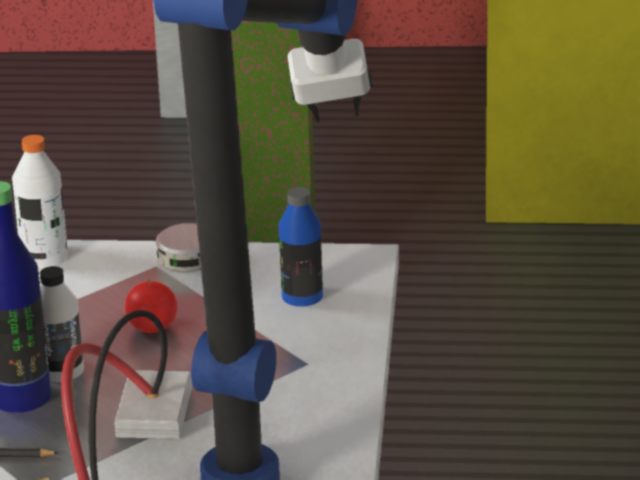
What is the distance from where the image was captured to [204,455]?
273.0cm

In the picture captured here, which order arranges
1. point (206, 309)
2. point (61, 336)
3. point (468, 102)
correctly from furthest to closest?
1. point (468, 102)
2. point (61, 336)
3. point (206, 309)

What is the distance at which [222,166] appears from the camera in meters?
2.47

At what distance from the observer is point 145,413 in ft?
9.26

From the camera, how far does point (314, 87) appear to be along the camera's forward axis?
2.77m

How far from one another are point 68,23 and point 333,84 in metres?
2.82

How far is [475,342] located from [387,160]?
0.77 meters

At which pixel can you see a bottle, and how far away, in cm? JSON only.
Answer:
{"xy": [40, 204], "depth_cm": 314.6}

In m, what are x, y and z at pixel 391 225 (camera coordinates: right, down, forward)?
(0.148, -0.030, 4.740)

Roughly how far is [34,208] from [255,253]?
315mm

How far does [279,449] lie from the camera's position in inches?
110.03

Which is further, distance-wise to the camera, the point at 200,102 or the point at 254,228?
the point at 254,228

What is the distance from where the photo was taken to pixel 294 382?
2.92 meters

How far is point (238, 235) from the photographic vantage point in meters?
2.53

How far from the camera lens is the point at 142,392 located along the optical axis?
286.3 centimetres

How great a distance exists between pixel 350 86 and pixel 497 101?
1850mm

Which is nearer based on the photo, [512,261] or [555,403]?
[555,403]

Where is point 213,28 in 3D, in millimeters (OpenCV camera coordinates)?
(-111, -220, 2383)
